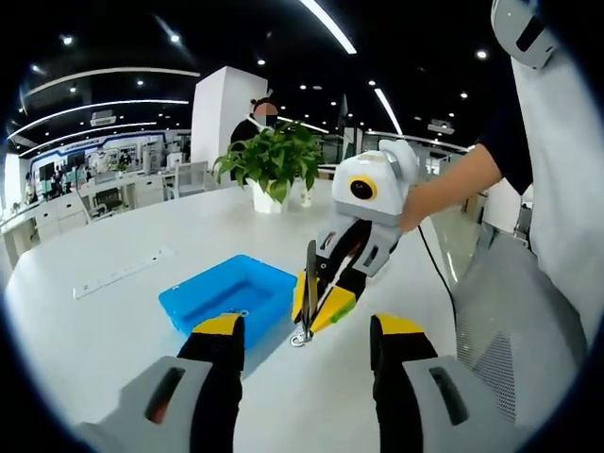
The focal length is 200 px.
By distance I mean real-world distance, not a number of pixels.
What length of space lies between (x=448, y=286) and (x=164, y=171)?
3281mm

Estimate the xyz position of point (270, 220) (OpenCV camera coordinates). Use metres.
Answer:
(-0.118, -0.023, 0.663)

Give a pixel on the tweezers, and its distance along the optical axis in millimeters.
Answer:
(310, 293), 169 millimeters

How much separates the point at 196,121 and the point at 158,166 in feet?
3.810

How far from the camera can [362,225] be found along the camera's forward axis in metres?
0.218

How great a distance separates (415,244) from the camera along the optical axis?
536mm

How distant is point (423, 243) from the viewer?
1.791ft

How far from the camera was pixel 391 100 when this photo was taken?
3.696 metres

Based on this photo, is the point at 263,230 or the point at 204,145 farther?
the point at 204,145

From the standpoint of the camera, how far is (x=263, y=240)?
0.510 metres

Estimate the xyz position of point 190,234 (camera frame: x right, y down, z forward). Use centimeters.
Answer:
(-33.1, 2.1, 50.3)

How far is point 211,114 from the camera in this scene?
2.696m

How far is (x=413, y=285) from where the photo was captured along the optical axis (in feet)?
1.134

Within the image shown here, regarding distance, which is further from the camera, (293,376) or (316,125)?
(316,125)

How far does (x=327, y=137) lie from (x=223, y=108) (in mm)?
3041

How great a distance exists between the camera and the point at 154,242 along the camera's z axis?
0.430 metres

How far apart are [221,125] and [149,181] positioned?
147.6cm

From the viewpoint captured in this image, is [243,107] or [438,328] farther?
[243,107]
